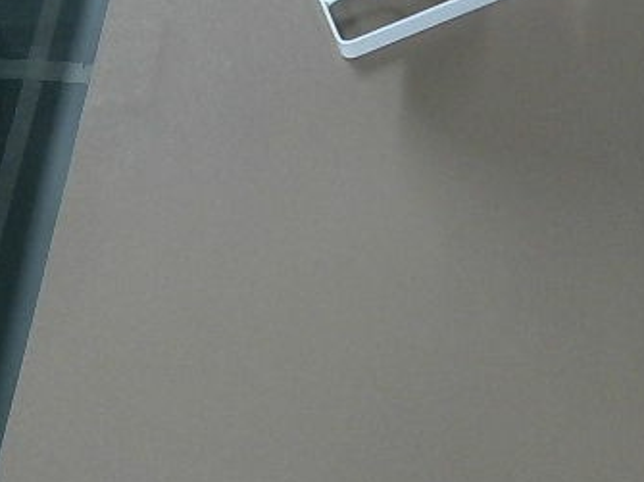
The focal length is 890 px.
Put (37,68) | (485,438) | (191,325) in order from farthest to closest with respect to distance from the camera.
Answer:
(37,68), (191,325), (485,438)

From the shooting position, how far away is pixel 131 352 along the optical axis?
37.7cm

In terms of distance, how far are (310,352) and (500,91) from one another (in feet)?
0.448

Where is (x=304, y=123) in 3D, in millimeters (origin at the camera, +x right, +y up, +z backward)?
(-8, 52, -396)

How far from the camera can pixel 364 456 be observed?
0.355 m

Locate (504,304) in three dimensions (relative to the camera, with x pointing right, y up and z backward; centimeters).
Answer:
(7.1, -2.4, -36.4)

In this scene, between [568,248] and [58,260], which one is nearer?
[568,248]

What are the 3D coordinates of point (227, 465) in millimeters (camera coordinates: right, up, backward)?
(-38, -90, -360)

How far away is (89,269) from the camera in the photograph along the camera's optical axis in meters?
0.390

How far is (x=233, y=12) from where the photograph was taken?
41.5 cm

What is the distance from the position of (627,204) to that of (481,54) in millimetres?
87

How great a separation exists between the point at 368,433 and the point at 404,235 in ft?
0.266

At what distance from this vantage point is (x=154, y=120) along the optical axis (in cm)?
40.6

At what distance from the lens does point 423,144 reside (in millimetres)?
386

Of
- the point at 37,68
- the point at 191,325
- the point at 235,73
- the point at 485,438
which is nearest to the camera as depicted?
the point at 485,438

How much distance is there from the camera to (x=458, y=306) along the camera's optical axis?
1.201 feet

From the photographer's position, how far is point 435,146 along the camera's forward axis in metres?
0.386

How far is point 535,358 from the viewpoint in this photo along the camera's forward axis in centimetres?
35.7

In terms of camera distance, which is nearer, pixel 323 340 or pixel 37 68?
pixel 323 340

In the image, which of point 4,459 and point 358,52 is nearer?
point 4,459

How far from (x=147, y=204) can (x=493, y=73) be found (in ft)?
0.527

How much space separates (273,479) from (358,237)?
4.07 inches

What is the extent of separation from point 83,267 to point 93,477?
0.089 metres
